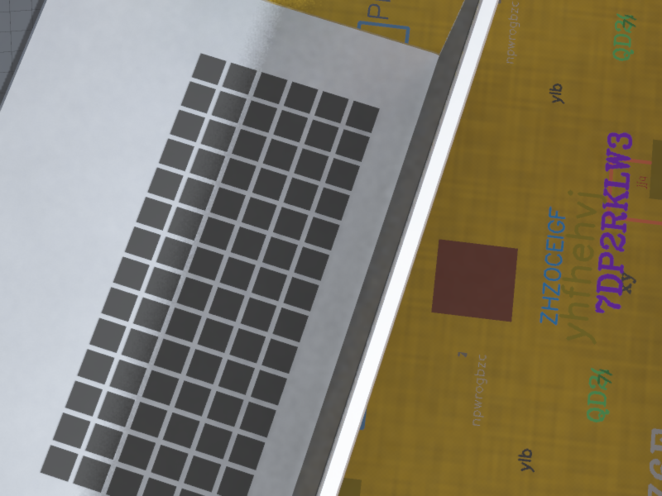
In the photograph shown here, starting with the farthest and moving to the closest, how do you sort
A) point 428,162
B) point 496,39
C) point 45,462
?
1. point 496,39
2. point 45,462
3. point 428,162

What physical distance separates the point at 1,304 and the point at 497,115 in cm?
31.1

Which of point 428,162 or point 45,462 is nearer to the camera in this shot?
point 428,162

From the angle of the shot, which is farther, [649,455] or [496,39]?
[496,39]

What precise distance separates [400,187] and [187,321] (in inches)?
5.69

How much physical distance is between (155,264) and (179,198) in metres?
0.042

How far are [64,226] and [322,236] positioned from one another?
0.147 metres

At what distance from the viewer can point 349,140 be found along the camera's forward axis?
37.99 inches

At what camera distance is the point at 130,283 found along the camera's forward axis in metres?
0.936

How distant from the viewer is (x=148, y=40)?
982 millimetres

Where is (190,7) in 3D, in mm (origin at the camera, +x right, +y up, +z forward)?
(-84, 144, 990)

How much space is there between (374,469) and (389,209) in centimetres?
14.5

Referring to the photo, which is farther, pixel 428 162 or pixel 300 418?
pixel 300 418

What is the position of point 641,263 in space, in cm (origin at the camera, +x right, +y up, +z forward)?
(18.0, -0.9, 96.1)

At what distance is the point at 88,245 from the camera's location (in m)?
0.943

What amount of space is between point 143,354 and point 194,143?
12.9 cm

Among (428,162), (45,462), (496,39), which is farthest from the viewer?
(496,39)

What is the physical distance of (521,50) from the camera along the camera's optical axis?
100.0 centimetres

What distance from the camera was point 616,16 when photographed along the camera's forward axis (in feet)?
3.308

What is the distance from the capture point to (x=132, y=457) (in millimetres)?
906

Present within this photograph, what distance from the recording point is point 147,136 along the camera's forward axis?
3.162ft

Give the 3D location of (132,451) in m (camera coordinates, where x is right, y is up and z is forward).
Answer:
(-0.108, -0.112, 0.907)

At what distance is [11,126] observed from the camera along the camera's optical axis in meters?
0.964
